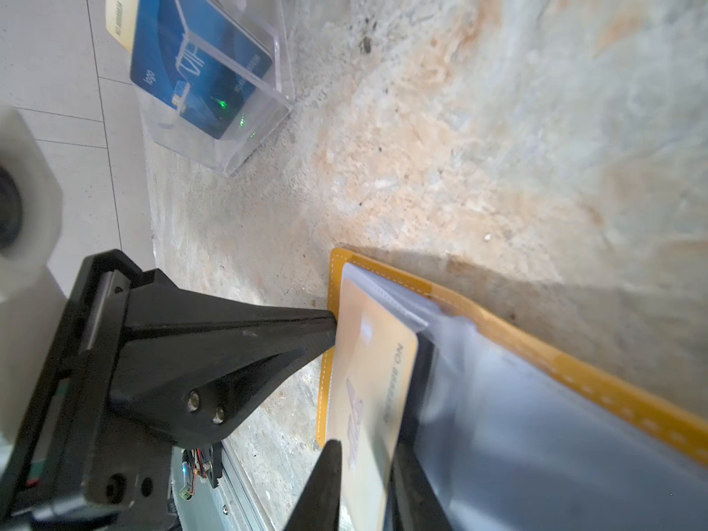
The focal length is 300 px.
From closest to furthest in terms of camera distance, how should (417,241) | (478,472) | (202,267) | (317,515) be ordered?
(317,515) < (478,472) < (417,241) < (202,267)

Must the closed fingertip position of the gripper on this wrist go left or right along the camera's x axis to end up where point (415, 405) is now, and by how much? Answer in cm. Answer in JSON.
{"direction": "right", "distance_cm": 1.9}

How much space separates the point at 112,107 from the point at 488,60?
0.643 metres

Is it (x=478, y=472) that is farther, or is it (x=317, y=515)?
(x=478, y=472)

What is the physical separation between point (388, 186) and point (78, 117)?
621mm

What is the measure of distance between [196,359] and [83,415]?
0.032 metres

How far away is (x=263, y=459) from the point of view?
0.805 feet

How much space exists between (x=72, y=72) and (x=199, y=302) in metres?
0.590

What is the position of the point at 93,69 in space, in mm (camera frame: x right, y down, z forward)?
(-404, -285, 497)

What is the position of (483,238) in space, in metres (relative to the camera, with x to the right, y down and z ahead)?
(0.038, -0.007, 0.087)

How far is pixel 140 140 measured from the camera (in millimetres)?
552

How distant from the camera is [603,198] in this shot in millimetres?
66

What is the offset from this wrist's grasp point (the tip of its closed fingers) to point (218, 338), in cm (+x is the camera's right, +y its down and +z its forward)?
(-5.2, -3.1, 2.1)

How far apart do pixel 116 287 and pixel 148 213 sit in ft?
1.788

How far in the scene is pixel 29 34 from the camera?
0.452m

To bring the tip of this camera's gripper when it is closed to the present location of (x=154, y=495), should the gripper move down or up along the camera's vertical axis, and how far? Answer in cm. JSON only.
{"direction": "down", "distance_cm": 2.5}

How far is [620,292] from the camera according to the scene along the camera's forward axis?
6.5cm

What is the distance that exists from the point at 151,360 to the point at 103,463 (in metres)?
0.029

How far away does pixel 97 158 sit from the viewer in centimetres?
52.6

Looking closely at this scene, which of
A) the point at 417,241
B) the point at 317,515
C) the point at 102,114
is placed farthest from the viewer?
the point at 102,114

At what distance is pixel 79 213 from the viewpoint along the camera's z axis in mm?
528

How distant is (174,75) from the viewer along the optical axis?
17.5cm

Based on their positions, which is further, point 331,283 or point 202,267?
point 202,267

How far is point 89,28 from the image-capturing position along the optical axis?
1.593 feet

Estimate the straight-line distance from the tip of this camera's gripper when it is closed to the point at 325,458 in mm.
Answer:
14

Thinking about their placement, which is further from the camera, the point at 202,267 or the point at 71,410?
the point at 202,267

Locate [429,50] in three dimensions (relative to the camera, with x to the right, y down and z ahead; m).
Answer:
(0.024, -0.062, 0.097)
